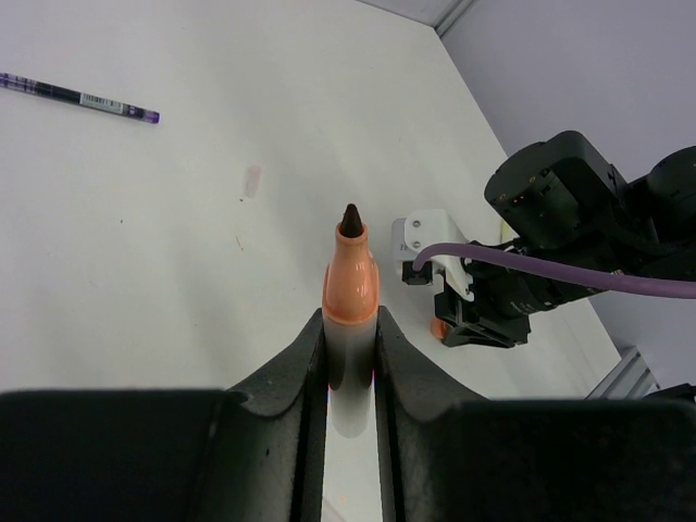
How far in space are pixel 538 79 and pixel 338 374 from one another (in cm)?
82.3

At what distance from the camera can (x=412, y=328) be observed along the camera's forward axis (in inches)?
17.34

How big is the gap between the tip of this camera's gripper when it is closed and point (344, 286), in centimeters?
5.2

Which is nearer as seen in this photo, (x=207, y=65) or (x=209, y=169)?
(x=209, y=169)

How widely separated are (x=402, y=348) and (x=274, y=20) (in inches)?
21.98

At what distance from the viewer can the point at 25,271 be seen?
265 mm

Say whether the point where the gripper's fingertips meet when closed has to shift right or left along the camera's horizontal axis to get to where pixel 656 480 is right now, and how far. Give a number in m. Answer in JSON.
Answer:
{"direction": "right", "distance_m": 0.023}

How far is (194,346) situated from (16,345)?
0.335 feet

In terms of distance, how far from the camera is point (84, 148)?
12.65 inches

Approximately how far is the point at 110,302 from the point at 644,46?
80.4 centimetres

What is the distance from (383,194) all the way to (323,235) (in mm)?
119

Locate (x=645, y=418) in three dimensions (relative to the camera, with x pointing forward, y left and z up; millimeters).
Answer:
(33, -23, -12)

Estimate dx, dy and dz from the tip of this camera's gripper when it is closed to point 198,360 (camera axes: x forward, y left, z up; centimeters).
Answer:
(15.4, 10.9, -5.1)

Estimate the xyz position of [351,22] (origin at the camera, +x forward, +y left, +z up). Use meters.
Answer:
(0.656, 0.003, 0.374)

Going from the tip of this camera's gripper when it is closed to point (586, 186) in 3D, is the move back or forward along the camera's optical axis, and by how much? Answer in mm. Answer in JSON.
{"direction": "forward", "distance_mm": 113}

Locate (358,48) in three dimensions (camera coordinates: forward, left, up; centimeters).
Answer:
(63.1, -0.6, 32.0)

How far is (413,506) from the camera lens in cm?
5.8

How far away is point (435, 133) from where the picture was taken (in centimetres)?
65.1

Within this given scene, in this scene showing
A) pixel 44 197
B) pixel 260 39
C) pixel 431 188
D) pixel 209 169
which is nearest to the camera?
pixel 44 197

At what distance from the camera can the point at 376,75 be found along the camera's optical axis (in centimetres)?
62.5

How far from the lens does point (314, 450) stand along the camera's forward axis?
8.1 centimetres

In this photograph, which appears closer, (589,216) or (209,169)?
(589,216)

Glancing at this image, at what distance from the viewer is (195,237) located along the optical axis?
34.4cm

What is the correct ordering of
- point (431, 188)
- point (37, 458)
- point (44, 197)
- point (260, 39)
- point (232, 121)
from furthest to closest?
1. point (431, 188)
2. point (260, 39)
3. point (232, 121)
4. point (44, 197)
5. point (37, 458)

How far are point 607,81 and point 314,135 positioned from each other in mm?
534

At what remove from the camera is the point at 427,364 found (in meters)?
0.094

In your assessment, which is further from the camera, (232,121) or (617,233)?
(232,121)
